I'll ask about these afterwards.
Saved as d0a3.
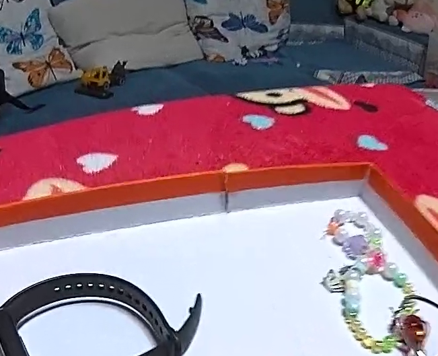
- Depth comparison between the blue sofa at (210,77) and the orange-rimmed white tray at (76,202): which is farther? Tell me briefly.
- The blue sofa, I'd say.
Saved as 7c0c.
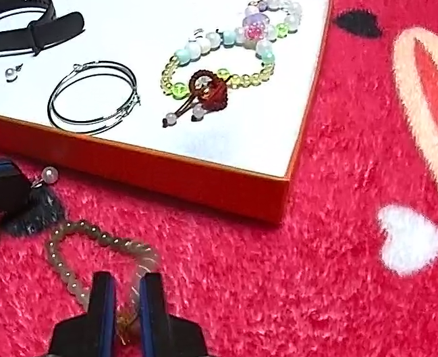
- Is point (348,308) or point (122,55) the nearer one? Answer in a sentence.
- Point (348,308) is nearer the lens.
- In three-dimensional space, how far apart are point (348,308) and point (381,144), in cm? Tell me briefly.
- Just about 8.3 cm.
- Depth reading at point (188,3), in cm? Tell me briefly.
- Roughly 26.8 cm.
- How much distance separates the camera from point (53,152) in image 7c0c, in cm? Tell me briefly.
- Roughly 17.5 cm from the viewpoint.
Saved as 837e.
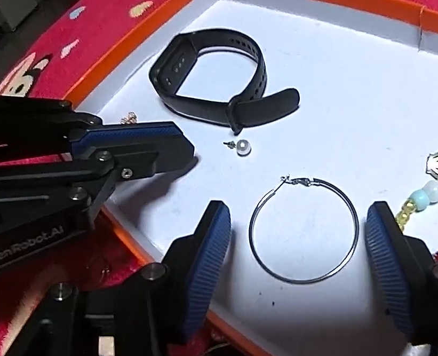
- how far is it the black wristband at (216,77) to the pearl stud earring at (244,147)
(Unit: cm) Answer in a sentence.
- My estimate is 6.4 cm.
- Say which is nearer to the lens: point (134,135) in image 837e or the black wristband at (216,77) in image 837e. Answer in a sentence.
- Point (134,135) in image 837e is closer to the camera.
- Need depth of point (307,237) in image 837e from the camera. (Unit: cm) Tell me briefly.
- 13.9 cm.
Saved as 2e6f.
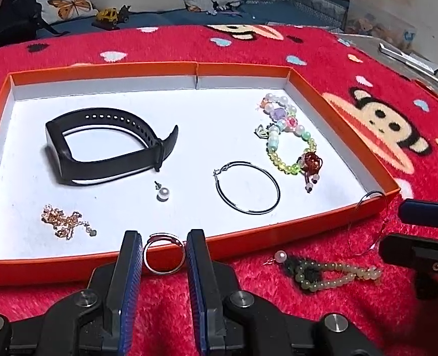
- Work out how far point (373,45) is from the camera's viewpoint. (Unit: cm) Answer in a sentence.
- I'd say 65.8 cm.
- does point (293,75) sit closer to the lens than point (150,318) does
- Nope.
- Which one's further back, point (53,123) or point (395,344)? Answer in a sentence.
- Point (53,123) lies farther out.
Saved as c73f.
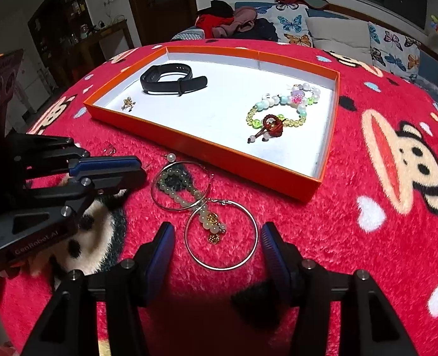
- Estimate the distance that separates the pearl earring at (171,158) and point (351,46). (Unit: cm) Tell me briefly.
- ~176.6 cm
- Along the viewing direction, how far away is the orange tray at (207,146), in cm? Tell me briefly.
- About 13.7 cm from the camera.
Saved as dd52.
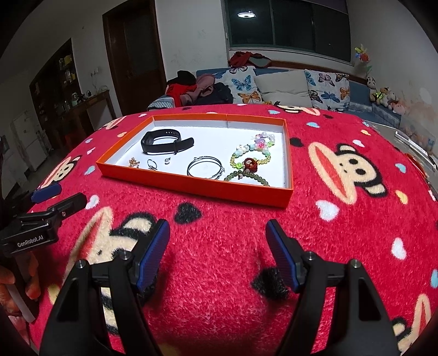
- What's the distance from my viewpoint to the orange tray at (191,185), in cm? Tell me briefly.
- Roughly 19.1 cm from the viewpoint.
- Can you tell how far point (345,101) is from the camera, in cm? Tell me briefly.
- 135.6 cm from the camera.
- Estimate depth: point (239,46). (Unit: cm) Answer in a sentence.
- I'd say 193.5 cm.
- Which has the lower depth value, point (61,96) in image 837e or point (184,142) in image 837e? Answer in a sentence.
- Point (184,142) in image 837e is closer to the camera.
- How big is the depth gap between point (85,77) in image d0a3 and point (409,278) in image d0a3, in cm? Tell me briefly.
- Close to 117.4 cm.
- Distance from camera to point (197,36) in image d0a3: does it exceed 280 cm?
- Nope.
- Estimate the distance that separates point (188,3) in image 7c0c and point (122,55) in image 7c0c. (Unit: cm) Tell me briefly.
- Roughly 6.8 cm in a straight line.
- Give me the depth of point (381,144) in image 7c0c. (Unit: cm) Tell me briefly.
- Maybe 18.8 cm.
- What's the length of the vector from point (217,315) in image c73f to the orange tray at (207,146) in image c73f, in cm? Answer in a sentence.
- It comes to 11.3 cm.
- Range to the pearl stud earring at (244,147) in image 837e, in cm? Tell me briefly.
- 17.4 cm from the camera.
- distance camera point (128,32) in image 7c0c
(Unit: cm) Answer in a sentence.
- I'd estimate 25.2 cm.
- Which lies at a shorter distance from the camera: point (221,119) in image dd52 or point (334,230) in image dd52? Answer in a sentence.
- Point (334,230) in image dd52 is in front.
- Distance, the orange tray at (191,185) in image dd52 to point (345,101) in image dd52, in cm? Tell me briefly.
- Around 206.1 cm, point to point.
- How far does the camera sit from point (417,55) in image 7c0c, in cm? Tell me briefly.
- Approximately 22.8 cm.
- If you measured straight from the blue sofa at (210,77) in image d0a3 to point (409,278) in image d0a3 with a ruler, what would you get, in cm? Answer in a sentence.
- That's roughly 139.9 cm.
